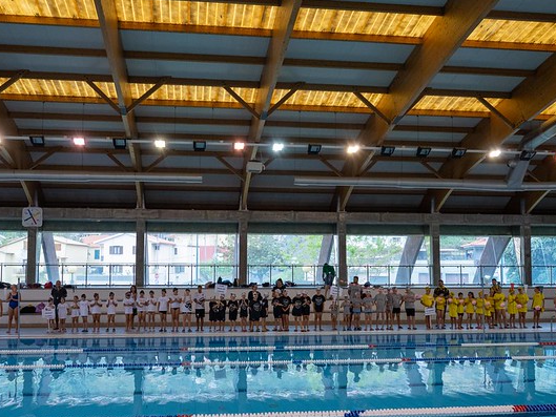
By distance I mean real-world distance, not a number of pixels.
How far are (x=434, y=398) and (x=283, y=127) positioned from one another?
32.9ft

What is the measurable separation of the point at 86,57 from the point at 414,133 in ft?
30.7

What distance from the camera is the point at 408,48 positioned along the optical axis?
11.5m

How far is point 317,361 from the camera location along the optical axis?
29.3 ft

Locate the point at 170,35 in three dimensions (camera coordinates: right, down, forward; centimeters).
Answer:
(-223, -359, 1083)

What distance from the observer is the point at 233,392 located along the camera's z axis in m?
6.73

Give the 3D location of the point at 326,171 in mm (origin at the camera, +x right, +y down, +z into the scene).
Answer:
(1613, -1216, 17228)

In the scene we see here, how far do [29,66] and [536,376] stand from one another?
39.0 ft

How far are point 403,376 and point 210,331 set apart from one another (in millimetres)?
6218

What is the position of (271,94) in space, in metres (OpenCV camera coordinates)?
(-0.14, -2.56, 11.63)

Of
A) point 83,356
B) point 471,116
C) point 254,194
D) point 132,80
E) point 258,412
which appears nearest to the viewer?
point 258,412

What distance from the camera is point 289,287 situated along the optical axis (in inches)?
650

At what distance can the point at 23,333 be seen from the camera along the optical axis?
12568 mm

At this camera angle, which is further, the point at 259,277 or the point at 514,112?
the point at 259,277

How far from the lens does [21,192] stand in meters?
17.2

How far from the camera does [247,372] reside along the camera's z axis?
8100 millimetres

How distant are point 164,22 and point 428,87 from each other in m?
6.27

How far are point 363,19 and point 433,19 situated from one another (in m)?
1.45

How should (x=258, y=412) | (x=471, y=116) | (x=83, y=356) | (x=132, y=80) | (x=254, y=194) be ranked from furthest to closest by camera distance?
(x=254, y=194)
(x=471, y=116)
(x=132, y=80)
(x=83, y=356)
(x=258, y=412)

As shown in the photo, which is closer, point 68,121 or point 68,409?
point 68,409

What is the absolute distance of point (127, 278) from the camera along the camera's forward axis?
17348 millimetres

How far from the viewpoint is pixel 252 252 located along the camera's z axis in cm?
2030
